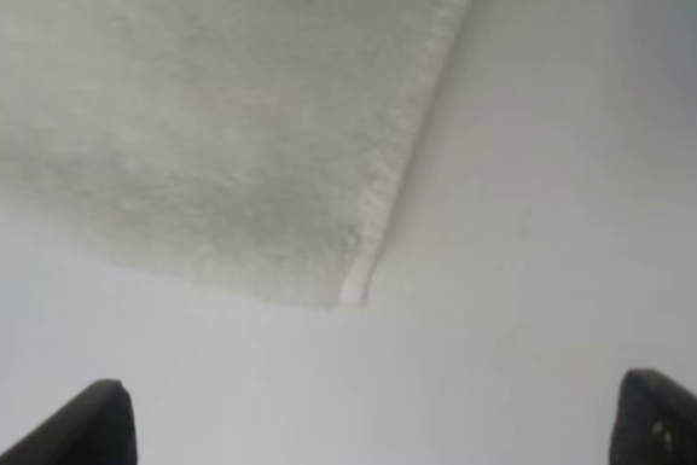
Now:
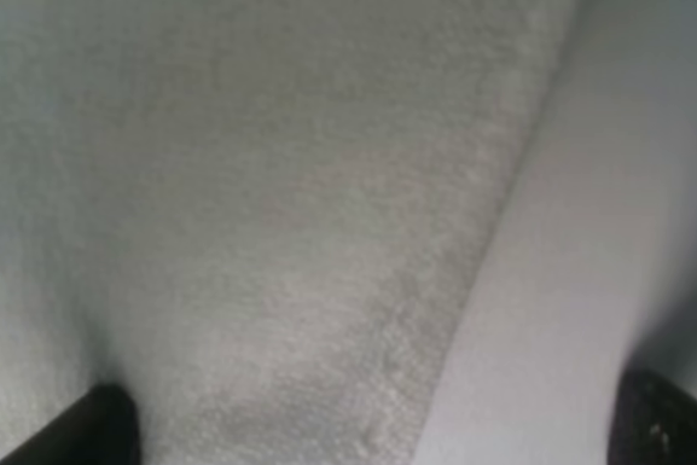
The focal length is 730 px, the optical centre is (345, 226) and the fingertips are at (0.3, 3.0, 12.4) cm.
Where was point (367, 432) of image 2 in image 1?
[354, 225]
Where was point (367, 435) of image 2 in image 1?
[354, 227]
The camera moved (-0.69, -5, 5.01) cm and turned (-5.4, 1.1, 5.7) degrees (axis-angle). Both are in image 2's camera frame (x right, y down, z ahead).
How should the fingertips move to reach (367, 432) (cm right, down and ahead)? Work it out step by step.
Same point in image 1: (354, 225)
Lens distortion: small
Without the rotation = (354, 225) rotated by (5.4, -1.1, -5.7) degrees = (336, 156)
Shift in y = 156 - 432 = -276 px
Pixels from centre = 156 - 226 = -70 px
Depth = (focal length · move down - pixels from centre · move ahead) / shift = (730 · (-5) - (-70) · 5.01) / (-276) = (-3650 - (-350.7)) / (-276) = -3299.3 / (-276) = 12.0 cm
Right of the camera = (x - centre x) · depth / focal length = (367 - 345) · 12.0 / 730 = 0.4 cm
Down from the camera = (y - centre y) · depth / focal length = (432 - 226) · 12.0 / 730 = 3.4 cm
From the fingertips = (right, down, depth) - fingertips = (0.4, 3.4, 12.0) - (0.3, 3.0, 12.4) = (0.1, 0.4, -0.4) cm
Is that point where the fingertips would close? yes
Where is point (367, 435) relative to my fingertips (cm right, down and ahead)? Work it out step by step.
Same point in image 1: (354, 227)
Lens distortion: small
Without the rotation = (354, 227) rotated by (5.4, -1.1, -5.7) degrees = (337, 158)
Shift in y = 158 - 435 = -277 px
Pixels from centre = 158 - 226 = -68 px
Depth = (focal length · move down - pixels from centre · move ahead) / shift = (730 · (-5) - (-68) · 5.01) / (-277) = (-3650 - (-340.68)) / (-277) = -3309.32 / (-277) = 11.9 cm
Right of the camera = (x - centre x) · depth / focal length = (367 - 345) · 11.9 / 730 = 0.4 cm
Down from the camera = (y - centre y) · depth / focal length = (435 - 226) · 11.9 / 730 = 3.4 cm
From the fingertips = (right, down, depth) - fingertips = (0.4, 3.4, 11.9) - (0.3, 3.0, 12.4) = (0.1, 0.4, -0.5) cm
Is that point where the fingertips would close? yes
